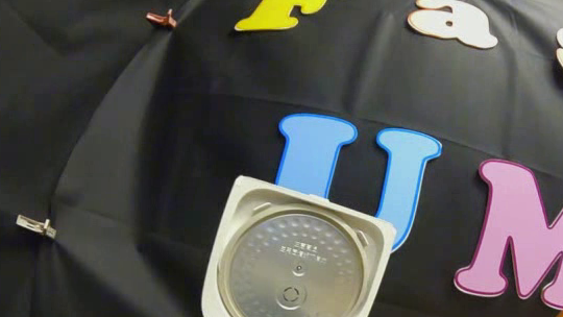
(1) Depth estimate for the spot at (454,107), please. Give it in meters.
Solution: 0.638 m.
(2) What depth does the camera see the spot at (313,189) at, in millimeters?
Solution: 652 mm.
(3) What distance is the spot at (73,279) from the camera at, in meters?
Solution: 0.584 m.
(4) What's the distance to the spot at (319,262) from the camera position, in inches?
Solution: 16.3 in.
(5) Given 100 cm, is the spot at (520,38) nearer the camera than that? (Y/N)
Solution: Y.
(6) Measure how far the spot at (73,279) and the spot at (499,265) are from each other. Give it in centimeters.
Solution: 89.1 cm.
